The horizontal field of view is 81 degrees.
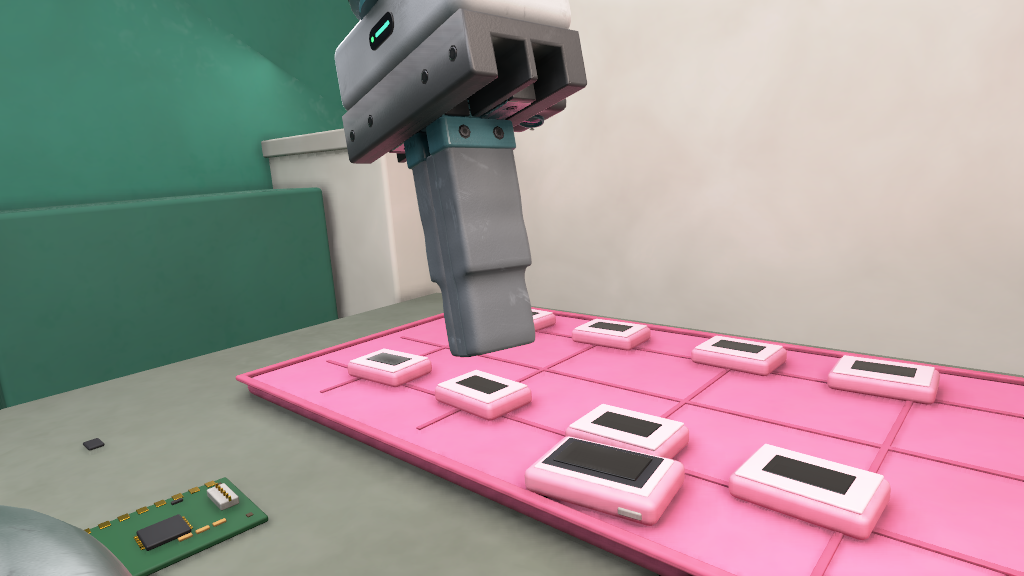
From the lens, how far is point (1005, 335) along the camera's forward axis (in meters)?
1.276

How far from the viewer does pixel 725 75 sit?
1553mm

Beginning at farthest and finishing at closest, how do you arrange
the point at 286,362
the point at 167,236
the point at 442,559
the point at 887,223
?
the point at 167,236 > the point at 887,223 > the point at 286,362 > the point at 442,559

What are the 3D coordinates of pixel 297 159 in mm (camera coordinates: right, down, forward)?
(-727, -436, 2033)

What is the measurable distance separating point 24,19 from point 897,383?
2187 millimetres

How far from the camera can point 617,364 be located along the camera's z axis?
3.412 feet

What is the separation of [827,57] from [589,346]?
90.9cm

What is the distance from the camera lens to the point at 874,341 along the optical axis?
56.87 inches

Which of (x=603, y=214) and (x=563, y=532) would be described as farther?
(x=603, y=214)

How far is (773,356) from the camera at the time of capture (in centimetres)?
95.7

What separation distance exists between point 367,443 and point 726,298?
3.805 ft

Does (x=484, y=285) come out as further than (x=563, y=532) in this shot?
No

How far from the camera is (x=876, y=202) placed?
4.544ft

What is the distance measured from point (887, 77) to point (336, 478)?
4.549ft

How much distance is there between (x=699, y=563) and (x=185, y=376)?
3.625ft

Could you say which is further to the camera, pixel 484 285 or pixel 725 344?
pixel 725 344

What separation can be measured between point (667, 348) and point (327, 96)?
1.780 meters

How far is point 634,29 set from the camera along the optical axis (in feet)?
5.554

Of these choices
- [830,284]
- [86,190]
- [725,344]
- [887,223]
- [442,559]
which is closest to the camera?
[442,559]

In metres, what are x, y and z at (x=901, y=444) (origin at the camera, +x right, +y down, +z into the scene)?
(0.460, 0.185, 0.707)

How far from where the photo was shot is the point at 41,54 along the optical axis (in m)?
1.655

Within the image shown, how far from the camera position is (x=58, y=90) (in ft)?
5.545

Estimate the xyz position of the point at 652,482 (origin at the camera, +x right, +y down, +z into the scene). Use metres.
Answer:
(0.142, 0.196, 0.605)
